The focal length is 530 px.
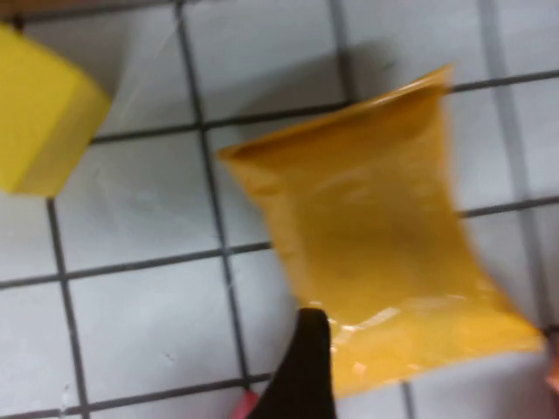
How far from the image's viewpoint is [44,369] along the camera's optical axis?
16.4cm

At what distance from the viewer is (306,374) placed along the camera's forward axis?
82 mm

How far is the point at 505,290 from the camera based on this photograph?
0.175 meters

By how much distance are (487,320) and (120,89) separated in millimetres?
134

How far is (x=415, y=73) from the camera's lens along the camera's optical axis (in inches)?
6.98

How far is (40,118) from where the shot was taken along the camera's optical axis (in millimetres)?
132

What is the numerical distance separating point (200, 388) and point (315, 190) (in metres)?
0.072

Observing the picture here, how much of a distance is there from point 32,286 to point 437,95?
0.454ft

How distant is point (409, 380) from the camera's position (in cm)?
17.0

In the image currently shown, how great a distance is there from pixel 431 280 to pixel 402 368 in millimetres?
29

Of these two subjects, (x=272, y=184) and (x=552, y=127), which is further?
(x=552, y=127)

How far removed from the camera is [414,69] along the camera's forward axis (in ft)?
0.582

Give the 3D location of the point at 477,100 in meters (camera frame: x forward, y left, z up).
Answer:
(0.179, -0.068, 0.039)

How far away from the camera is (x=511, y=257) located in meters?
0.175

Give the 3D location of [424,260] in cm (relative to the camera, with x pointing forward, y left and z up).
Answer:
(15.8, -4.4, -1.3)

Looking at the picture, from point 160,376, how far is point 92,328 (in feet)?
0.085

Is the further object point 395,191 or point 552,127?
point 552,127

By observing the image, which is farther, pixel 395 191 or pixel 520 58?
pixel 520 58

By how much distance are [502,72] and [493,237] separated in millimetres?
56

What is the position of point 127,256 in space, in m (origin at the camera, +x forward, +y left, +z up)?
(0.167, 0.047, -0.012)

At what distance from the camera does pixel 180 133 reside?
0.559 ft
